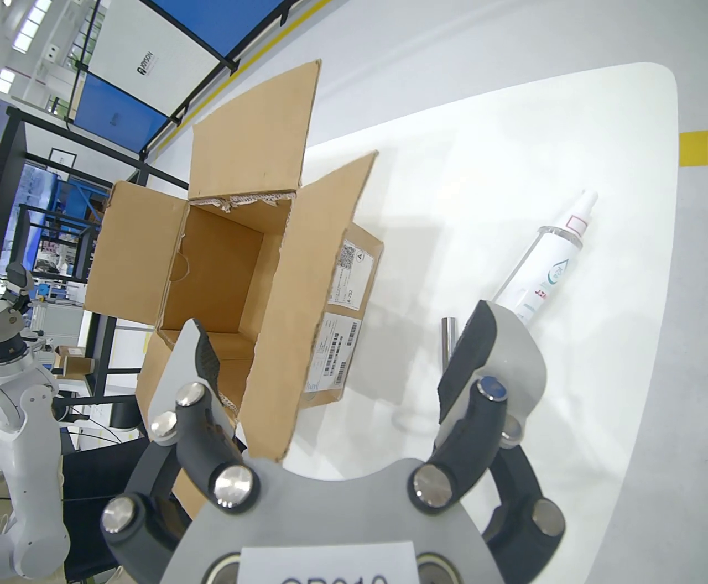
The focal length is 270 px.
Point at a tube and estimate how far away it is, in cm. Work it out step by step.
Location: (545, 267)
Edge pixels: (534, 240), (568, 264)
Size in the image = sqrt((568 - 534)**2 + (264 - 240)**2) = 42 px
Real size ~ 3.3 cm
Distance from the camera = focal length * real size / size in the image = 270 * 3.3 / 42 = 21.2 cm
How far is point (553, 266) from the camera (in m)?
0.217
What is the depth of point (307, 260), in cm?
21.2
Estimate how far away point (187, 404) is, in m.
0.077
